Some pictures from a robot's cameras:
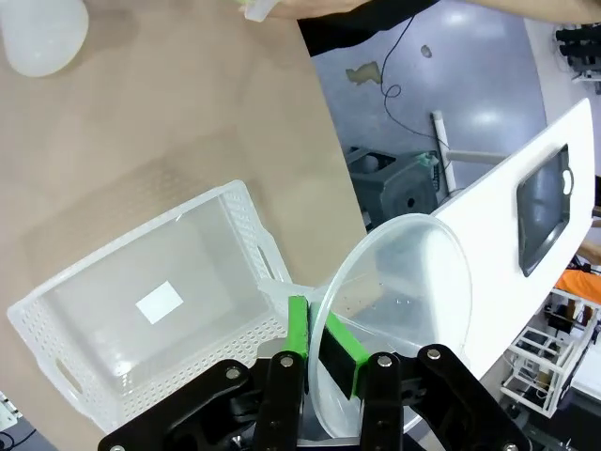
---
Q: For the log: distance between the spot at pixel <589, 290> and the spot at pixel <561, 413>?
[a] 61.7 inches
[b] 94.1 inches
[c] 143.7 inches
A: b
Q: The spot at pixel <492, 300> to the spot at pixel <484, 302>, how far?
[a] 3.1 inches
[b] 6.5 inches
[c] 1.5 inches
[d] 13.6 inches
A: c
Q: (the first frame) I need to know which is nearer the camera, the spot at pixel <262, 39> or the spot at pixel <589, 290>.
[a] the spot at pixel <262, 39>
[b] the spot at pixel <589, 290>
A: a
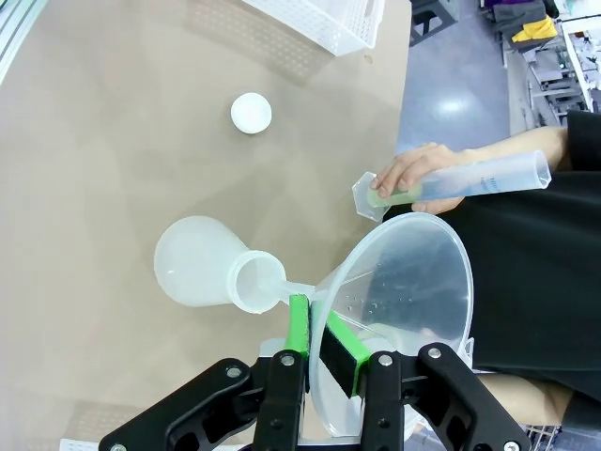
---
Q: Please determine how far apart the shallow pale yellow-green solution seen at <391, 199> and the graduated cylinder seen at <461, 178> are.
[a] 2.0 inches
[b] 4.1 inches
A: b
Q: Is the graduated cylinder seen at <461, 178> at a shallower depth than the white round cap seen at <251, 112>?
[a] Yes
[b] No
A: a
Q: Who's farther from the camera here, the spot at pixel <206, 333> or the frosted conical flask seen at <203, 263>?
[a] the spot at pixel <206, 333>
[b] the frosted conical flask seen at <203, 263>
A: a
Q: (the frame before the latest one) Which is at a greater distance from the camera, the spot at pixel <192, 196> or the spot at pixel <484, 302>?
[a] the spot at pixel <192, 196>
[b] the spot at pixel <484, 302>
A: b
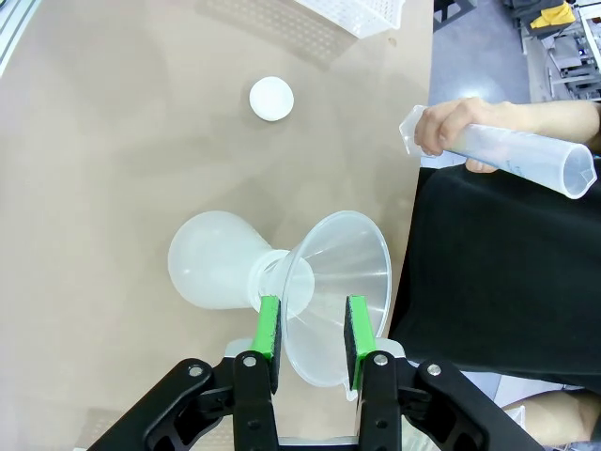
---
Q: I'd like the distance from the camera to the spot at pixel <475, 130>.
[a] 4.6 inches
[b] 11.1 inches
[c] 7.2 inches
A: b
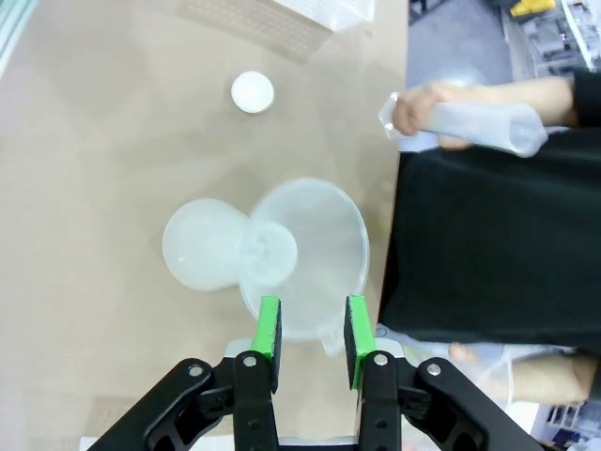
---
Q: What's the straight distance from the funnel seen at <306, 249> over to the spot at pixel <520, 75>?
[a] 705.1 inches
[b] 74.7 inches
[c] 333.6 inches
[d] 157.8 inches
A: d
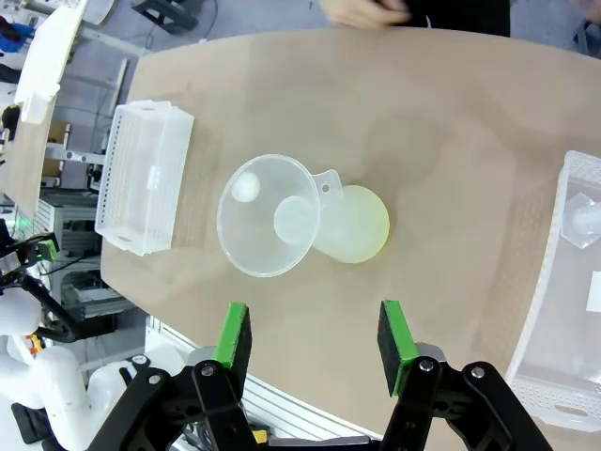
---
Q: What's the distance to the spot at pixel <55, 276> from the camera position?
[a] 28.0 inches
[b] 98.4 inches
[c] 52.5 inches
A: c
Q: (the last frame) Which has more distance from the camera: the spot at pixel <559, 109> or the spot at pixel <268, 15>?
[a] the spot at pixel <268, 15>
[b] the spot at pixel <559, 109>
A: a
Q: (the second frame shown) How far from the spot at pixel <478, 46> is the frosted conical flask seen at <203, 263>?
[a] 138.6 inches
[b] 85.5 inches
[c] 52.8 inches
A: a
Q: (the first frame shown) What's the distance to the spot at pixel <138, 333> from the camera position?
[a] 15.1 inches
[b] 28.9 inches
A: a
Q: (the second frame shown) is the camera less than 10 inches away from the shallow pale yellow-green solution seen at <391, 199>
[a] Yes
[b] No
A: b
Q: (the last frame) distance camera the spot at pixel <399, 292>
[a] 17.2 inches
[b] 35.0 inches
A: a
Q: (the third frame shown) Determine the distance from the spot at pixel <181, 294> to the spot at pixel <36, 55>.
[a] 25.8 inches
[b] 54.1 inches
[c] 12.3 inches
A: c
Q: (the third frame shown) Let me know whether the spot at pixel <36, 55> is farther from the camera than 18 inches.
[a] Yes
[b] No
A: b
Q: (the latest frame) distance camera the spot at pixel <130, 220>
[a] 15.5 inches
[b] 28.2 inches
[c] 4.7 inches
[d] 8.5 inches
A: b
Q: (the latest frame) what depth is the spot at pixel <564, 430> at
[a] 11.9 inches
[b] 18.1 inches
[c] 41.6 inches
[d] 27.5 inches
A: a
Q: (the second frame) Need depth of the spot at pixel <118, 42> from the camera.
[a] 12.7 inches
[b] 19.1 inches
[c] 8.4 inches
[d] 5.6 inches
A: a
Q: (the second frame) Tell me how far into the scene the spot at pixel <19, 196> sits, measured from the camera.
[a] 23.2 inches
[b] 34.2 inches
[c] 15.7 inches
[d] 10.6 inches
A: d
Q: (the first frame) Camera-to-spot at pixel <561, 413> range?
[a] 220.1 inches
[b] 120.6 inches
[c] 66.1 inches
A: b
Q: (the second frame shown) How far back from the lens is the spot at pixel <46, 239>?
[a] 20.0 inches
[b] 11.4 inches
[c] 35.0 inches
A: b
